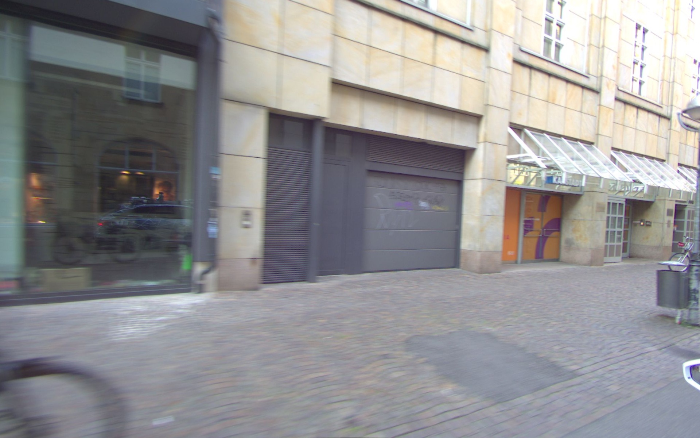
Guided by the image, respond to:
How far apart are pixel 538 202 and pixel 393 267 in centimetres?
642

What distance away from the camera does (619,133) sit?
12605mm

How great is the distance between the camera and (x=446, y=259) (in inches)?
383

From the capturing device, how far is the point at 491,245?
9.41m

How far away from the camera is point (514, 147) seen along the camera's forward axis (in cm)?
1006

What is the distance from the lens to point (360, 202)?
8.05 m

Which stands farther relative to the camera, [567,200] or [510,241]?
[567,200]

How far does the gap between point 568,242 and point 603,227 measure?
2.05 m

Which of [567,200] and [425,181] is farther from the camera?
[567,200]

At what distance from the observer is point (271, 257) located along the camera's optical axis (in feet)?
22.3

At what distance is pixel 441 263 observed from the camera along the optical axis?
9621 mm

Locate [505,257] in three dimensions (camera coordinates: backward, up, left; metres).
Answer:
(-11.39, -1.10, -4.84)

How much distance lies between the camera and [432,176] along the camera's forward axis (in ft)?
30.7

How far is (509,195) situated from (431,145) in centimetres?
384

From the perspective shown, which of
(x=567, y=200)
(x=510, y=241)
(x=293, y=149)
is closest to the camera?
(x=293, y=149)

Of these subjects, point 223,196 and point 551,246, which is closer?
point 223,196

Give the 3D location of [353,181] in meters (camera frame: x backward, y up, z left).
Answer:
(-8.01, 0.87, -0.03)

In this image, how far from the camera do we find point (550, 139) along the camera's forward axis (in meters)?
10.3

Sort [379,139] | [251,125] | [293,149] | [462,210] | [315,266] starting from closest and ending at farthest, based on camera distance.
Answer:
[251,125]
[293,149]
[315,266]
[379,139]
[462,210]

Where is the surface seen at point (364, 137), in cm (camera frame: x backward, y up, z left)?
(-806, 181, -25)

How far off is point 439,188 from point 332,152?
3242 millimetres

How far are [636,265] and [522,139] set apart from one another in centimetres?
634

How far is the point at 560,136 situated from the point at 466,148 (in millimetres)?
3669
